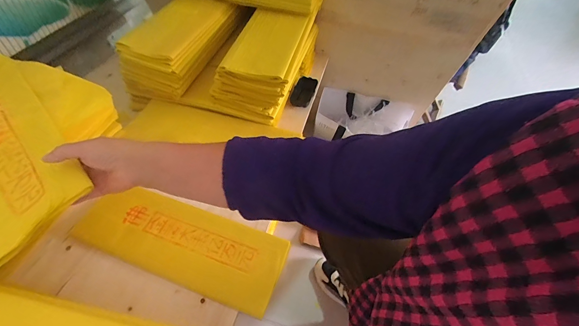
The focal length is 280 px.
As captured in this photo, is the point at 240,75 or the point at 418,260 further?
the point at 240,75

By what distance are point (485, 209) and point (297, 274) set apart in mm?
757

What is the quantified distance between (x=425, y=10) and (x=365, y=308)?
2.331ft

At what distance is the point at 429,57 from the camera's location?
34.45 inches

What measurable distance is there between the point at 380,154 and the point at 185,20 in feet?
1.979

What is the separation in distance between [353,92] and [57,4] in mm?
924

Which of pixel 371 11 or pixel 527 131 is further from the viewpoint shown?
pixel 371 11

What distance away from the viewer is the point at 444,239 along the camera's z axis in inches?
8.18

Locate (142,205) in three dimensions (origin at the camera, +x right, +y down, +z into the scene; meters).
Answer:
(-0.276, 0.079, 0.520)

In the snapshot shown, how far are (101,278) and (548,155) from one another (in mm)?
556

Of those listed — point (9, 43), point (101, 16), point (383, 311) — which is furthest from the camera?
point (101, 16)

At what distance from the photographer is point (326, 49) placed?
0.939 meters

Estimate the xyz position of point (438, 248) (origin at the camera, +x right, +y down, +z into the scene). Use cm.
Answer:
(10.8, 6.2, 21.5)

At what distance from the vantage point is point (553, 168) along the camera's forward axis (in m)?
0.157

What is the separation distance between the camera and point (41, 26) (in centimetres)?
66.2

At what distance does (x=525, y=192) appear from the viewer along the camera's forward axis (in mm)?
165

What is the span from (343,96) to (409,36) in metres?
0.323

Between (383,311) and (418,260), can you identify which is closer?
(418,260)

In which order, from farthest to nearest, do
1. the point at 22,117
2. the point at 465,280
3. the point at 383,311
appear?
the point at 22,117
the point at 383,311
the point at 465,280

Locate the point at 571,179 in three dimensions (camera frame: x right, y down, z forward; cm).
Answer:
(14.1, 0.8, 15.2)

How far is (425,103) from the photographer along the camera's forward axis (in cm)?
105.2

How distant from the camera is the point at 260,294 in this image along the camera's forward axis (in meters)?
0.440

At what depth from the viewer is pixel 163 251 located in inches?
18.38
